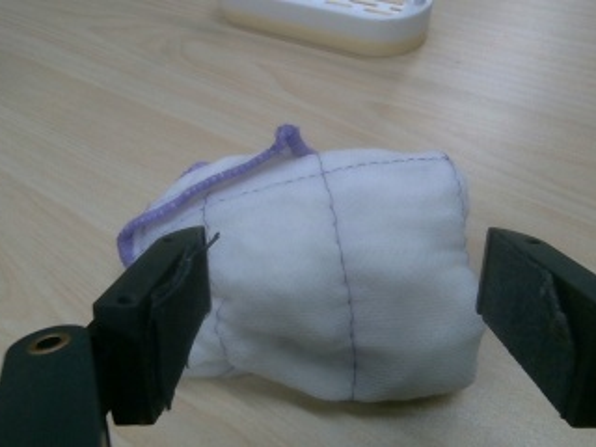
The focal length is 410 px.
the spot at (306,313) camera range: 0.123 meters
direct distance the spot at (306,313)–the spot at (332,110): 0.148 meters
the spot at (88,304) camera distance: 0.172 meters
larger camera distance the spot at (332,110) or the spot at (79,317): the spot at (332,110)
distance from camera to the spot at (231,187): 0.148 meters
